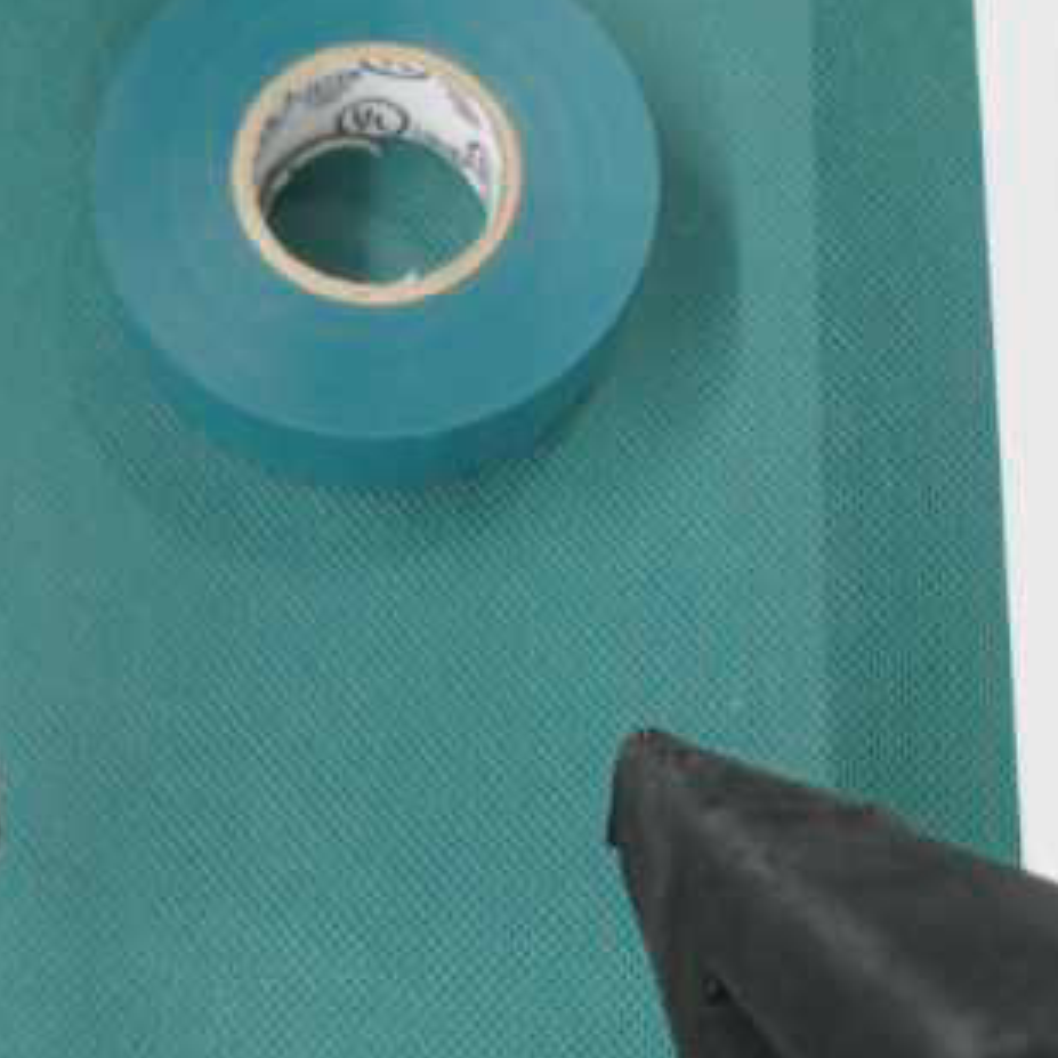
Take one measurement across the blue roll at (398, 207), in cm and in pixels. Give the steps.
Physical span: about 7.0 cm
Endpoints: (97, 207), (655, 207)
Apparent span = 655 - 97 = 558 px
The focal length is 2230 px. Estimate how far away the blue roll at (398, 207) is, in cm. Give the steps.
Depth = focal length * physical span / apparent span = 2230 * 7.0 / 558 = 28.0 cm
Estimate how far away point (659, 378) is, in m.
0.294
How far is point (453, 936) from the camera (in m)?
0.274
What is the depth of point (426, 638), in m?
0.285
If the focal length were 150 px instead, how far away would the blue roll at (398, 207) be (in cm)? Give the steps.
Depth = focal length * physical span / apparent span = 150 * 7.0 / 558 = 1.9 cm
